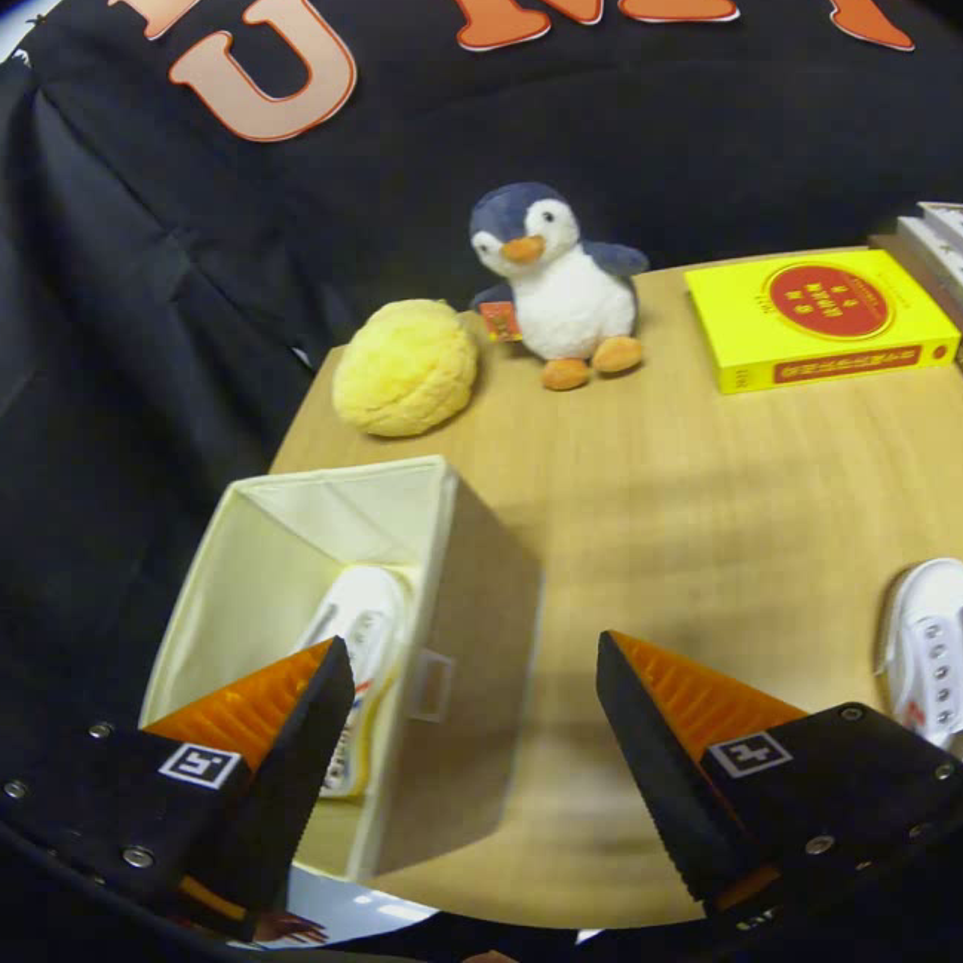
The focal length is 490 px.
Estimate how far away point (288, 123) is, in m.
0.52
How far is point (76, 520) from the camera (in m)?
0.64
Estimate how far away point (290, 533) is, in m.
0.35
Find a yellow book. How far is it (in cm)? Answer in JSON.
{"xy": [815, 316], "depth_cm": 35.4}
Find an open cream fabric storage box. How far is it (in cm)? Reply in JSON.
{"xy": [273, 548], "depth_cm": 33.9}
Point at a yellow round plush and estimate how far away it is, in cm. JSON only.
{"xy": [404, 367], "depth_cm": 45.5}
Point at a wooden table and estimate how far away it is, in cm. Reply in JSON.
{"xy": [763, 488], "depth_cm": 32.5}
